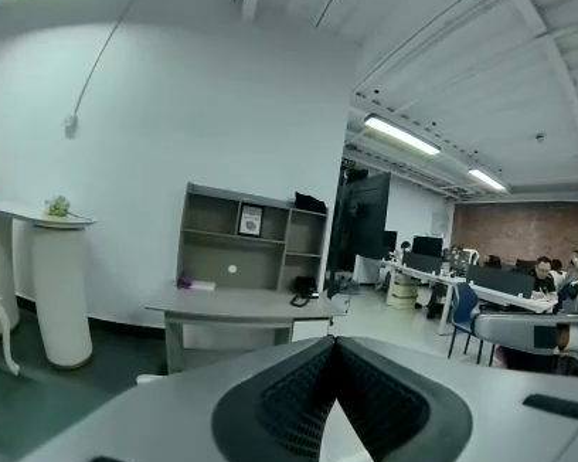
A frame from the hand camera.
Say whether the surface at [370, 160] is located less than 3 m from the camera that shot this.
no
Is the surface at [391, 224] nearer than 2 m to the camera or not?
no
How far away from the viewer does the desk @ [237, 309] sit in metres?
1.06 m
